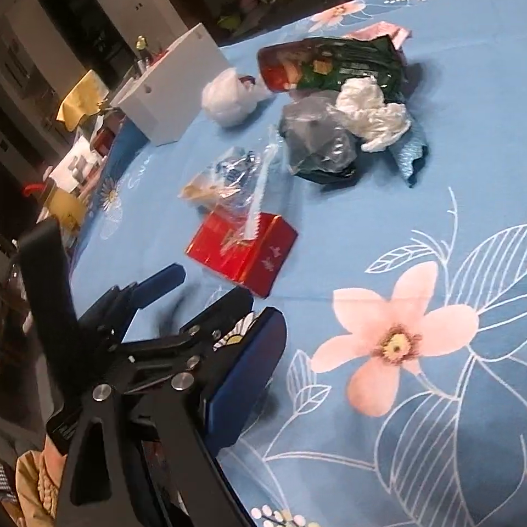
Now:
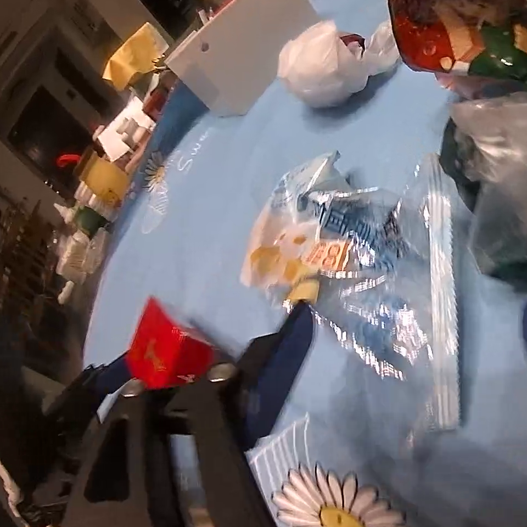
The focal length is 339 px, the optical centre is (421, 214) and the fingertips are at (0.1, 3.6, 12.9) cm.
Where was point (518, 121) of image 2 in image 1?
[305, 104]
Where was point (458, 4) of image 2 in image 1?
[286, 55]
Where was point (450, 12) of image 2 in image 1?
[285, 59]
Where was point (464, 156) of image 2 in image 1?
[282, 124]
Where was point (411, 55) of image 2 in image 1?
[270, 84]
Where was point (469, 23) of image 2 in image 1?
[295, 63]
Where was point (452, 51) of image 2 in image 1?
[288, 79]
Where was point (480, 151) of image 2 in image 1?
[286, 119]
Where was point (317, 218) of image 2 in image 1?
[224, 175]
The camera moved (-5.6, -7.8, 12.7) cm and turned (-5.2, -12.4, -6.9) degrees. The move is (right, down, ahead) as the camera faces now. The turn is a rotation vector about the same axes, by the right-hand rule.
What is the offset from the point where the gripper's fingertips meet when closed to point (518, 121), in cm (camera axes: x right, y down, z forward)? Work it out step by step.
Match in image 1: (305, 104)
Lens distortion: too large to triangulate
Depth ≈ 11.0 cm
Right of the camera ≈ 3.3 cm
Down from the camera ≈ -3.2 cm
From the fingertips = (right, down, depth) - fingertips = (3.3, -3.2, 11.0) - (0.1, 3.6, 12.9) = (3.2, -6.8, -1.9) cm
Between the fingers? no
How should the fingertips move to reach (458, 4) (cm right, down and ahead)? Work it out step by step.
Match in image 1: (286, 55)
Lens distortion: too large to triangulate
Depth ≈ 12.4 cm
Right of the camera ≈ 1.6 cm
Down from the camera ≈ -9.0 cm
From the fingertips = (right, down, depth) - fingertips = (1.6, -9.0, 12.4) - (0.1, 3.6, 12.9) = (1.5, -12.6, -0.5) cm
Between the fingers? no
